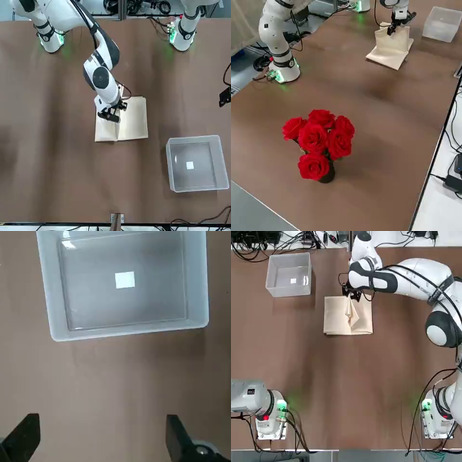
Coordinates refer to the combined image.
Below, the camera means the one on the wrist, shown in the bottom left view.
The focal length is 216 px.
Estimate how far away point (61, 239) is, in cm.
50.2
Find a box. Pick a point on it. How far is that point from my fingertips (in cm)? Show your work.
Where the fingertips would meet: pixel (104, 418), depth ~ 15.6 cm
Box: pixel (126, 331), depth ~ 44.9 cm
Ahead = object depth - fingertip depth = 44.9 - 15.6 = 29.3 cm
Right of the fingertips ~ 3.0 cm
Down from the fingertips ~ -8.5 cm
Total distance = sqrt(ahead**2 + right**2 + down**2) = sqrt(29.3**2 + 3.0**2 + (-8.5)**2) = 30.7 cm
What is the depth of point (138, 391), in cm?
56.4
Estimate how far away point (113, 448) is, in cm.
59.0
